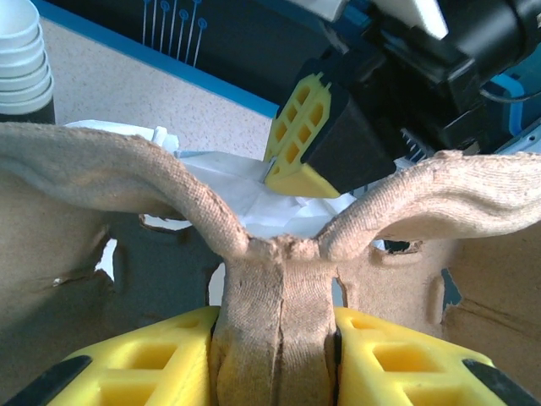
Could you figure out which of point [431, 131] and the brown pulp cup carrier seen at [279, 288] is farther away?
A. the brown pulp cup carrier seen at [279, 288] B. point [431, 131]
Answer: B.
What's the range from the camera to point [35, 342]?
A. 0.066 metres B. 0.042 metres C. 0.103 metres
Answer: C.
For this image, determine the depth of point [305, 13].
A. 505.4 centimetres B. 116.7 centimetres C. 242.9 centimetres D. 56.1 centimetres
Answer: D.
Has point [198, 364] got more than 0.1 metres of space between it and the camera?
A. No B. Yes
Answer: A.
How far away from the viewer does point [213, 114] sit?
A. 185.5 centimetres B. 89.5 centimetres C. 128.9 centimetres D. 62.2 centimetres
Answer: D.
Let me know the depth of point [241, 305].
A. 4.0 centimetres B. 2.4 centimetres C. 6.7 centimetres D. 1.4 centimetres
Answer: C.
